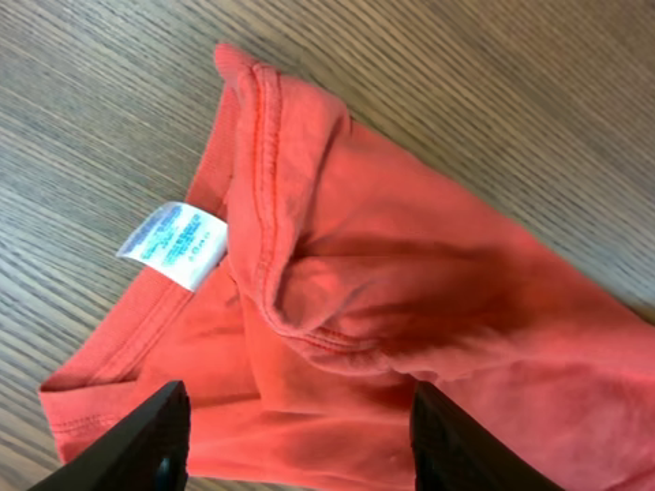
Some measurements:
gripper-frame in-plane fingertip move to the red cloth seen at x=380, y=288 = 32 mm right, 23 mm down
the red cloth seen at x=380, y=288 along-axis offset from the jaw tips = 85 mm
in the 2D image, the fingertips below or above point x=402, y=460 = above
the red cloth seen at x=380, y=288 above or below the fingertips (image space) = above
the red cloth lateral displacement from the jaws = 32 mm right
